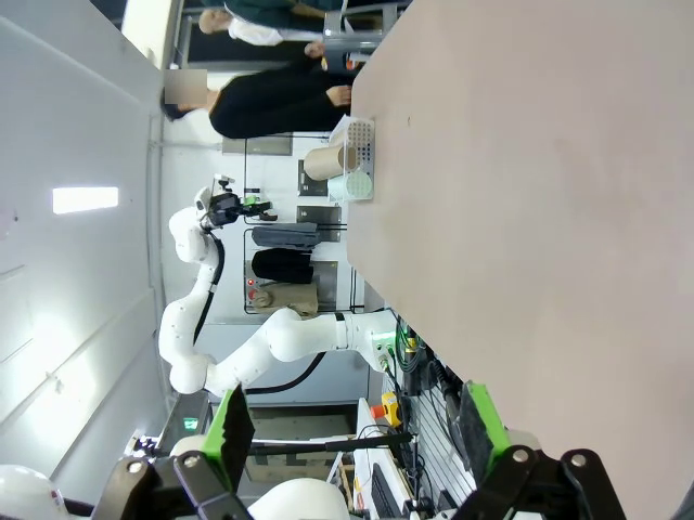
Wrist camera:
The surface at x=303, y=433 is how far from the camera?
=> 4951 mm.
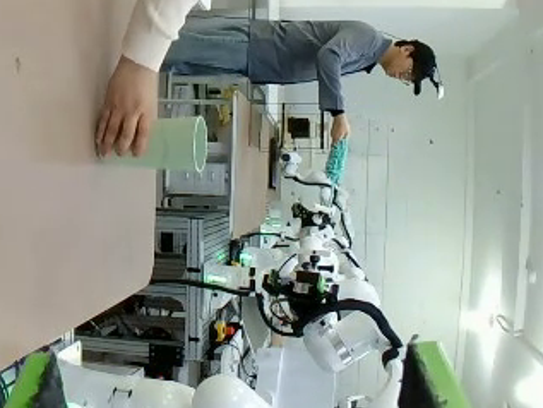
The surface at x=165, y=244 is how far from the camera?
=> 2717 mm.
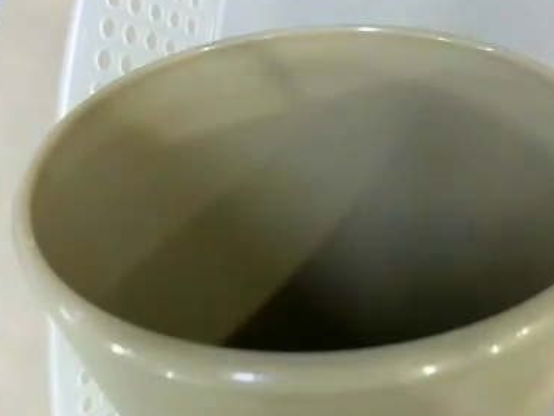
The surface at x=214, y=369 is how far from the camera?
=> 54 mm.
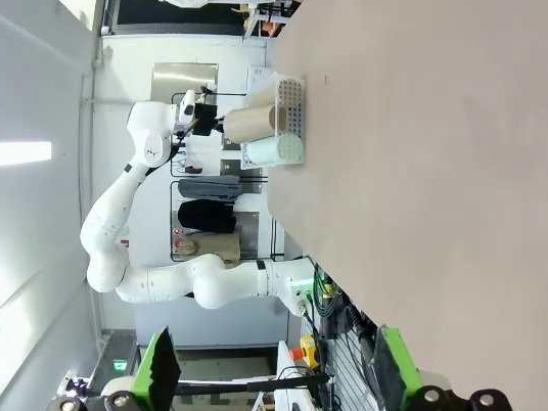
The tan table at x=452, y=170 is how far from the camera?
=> 320 mm.
